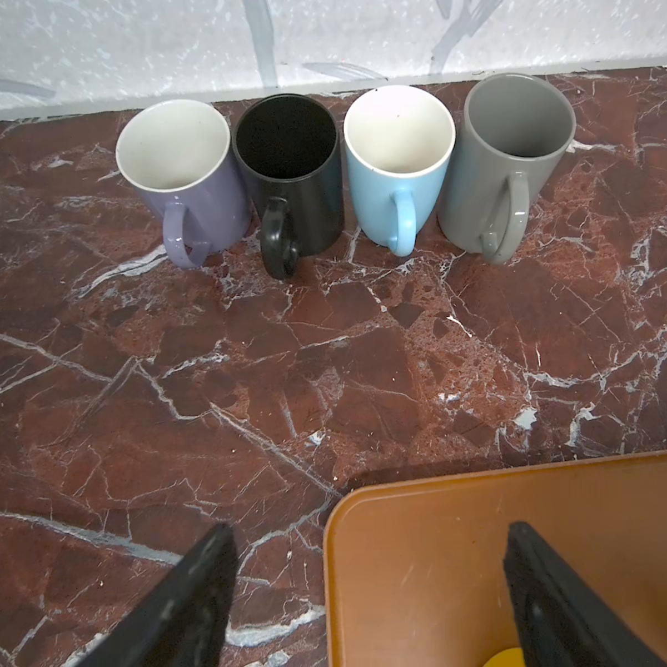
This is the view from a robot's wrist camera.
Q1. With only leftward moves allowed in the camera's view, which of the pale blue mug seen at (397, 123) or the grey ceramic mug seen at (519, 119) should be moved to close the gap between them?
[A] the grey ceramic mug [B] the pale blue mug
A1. [A]

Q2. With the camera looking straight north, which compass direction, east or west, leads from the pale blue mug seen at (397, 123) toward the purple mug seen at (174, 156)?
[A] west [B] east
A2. [A]

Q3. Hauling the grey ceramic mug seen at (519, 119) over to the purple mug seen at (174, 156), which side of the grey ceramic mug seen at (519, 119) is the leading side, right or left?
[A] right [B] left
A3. [B]

